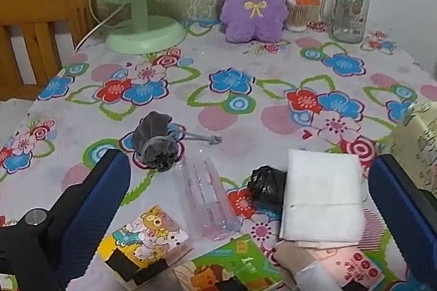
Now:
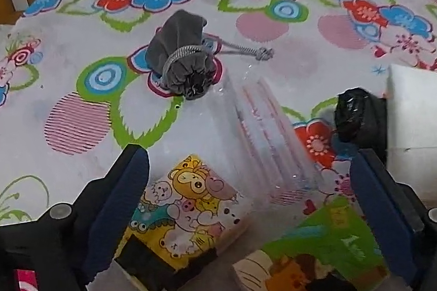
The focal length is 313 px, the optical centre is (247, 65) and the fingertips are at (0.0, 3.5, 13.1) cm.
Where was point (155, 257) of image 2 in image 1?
[128, 260]
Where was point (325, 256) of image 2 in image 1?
[229, 268]
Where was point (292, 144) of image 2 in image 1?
[221, 203]
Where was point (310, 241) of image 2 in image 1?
[221, 258]
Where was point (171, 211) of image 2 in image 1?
[140, 236]
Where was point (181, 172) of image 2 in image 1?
[148, 214]
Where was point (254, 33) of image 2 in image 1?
[210, 124]
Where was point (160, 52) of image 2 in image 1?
[140, 139]
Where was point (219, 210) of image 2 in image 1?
[168, 236]
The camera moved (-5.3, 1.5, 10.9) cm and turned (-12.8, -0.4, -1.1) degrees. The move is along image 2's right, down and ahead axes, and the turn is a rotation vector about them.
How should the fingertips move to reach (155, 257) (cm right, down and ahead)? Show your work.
Match in image 1: (128, 260)
Lens distortion: too large to triangulate
Depth: about 12.5 cm
Right of the camera: about -4.4 cm
Down from the camera: about 9.2 cm
From the fingertips = (right, down, depth) - fingertips = (-4.4, 9.2, 12.5) - (0.0, 3.5, 13.1) = (-4.4, 5.7, -0.6) cm
Between the fingers? no
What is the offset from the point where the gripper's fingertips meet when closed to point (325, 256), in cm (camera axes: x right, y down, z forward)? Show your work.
Match in image 1: (229, 268)
Lens distortion: too large to triangulate
Depth: about 12.8 cm
Right of the camera: about 3.8 cm
Down from the camera: about 9.3 cm
From the fingertips = (right, down, depth) - fingertips = (3.8, 9.3, 12.8) - (0.0, 3.5, 13.1) = (3.8, 5.8, -0.3) cm
Between the fingers? no
